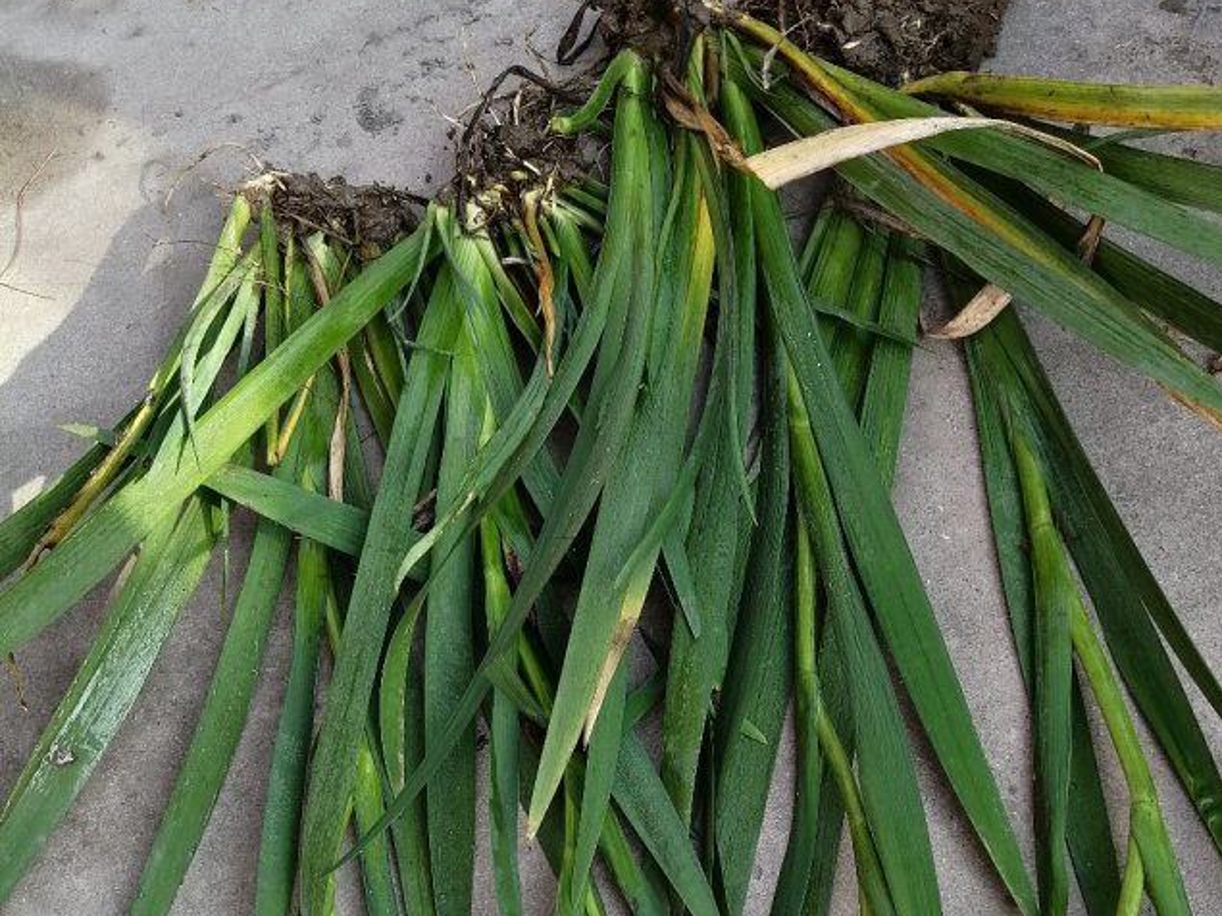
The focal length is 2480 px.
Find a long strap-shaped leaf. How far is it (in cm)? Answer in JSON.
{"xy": [890, 564], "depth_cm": 114.0}
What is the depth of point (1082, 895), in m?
1.152
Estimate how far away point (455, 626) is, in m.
1.166
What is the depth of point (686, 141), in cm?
127.6
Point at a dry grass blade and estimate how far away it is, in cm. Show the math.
Pixel: (880, 141)
Opposite edges: (743, 158), (1084, 149)
Span in the image = sqrt((1084 - 743)^2 + (158 - 149)^2) = 341 px
Real span: about 16.5 cm
Distance from the camera = focal length * real span / span in the image = 2480 * 16.5 / 341 = 120.0 cm
